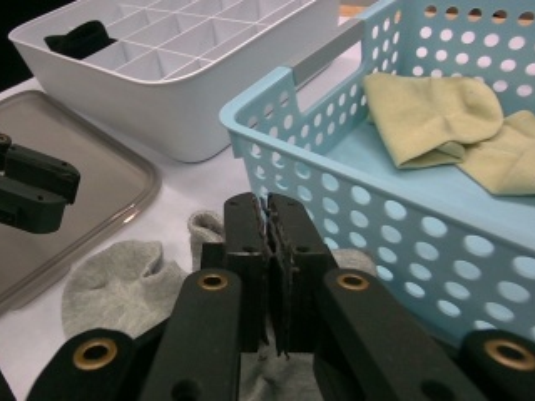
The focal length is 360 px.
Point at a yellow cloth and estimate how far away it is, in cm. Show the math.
Position in the image: (437, 114)
Opposite edges: (375, 121), (502, 121)
Apparent size = 502 − 375 = 127 px
True size ≈ 8.7 cm
Distance from the camera = focal length × true size ÷ apparent size = 360 × 8.7 ÷ 127 = 24.7 cm
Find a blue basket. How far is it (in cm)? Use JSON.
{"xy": [478, 253], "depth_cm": 12.7}
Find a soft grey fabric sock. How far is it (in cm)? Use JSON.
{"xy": [121, 288], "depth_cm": 22.1}
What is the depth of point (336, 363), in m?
0.066
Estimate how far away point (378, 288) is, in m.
0.068
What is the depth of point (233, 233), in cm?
8.7
